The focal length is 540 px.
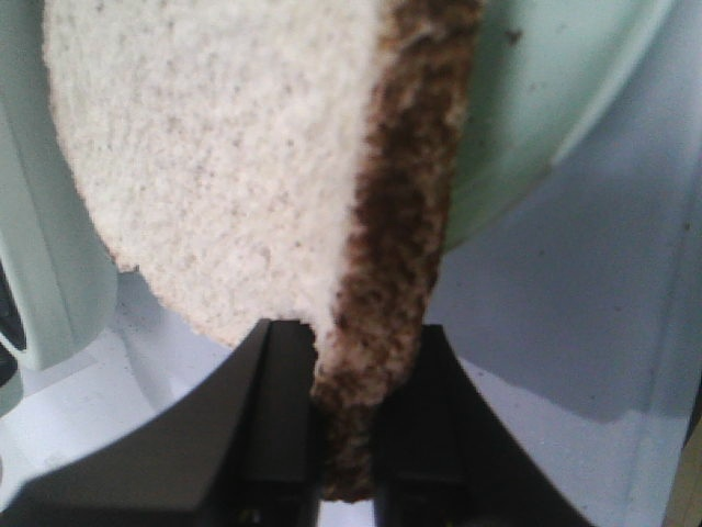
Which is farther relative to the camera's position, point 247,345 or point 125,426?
point 125,426

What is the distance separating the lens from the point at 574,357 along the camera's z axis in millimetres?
114

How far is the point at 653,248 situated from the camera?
3.79 inches

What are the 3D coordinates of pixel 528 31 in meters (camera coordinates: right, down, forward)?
(0.030, -0.035, 0.092)

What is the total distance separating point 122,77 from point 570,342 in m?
0.12

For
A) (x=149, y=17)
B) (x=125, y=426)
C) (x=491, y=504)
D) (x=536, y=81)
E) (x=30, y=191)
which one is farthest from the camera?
(x=125, y=426)

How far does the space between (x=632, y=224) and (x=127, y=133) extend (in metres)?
0.12

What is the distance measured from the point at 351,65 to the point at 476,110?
0.04 metres

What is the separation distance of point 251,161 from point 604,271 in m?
0.07

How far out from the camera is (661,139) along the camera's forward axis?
8.9 cm

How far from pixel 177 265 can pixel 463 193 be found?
3.20 inches

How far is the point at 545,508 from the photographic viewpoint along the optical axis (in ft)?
0.22

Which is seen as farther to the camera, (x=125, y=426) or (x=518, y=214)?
(x=125, y=426)

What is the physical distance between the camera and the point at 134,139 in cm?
14.0

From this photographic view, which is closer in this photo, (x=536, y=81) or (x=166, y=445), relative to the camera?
(x=166, y=445)

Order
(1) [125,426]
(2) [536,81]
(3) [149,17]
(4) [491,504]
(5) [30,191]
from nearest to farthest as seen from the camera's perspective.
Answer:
(4) [491,504], (2) [536,81], (3) [149,17], (5) [30,191], (1) [125,426]

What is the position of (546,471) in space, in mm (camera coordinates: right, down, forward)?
(47, 56, 131)

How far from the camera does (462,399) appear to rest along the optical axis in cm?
8.7

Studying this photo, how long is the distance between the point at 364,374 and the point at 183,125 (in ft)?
0.24

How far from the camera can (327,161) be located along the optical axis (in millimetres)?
90

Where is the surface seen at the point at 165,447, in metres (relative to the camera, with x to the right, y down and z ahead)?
(-0.025, 0.028, 0.072)

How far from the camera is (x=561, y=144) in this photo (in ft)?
0.32

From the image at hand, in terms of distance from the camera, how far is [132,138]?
0.462 ft
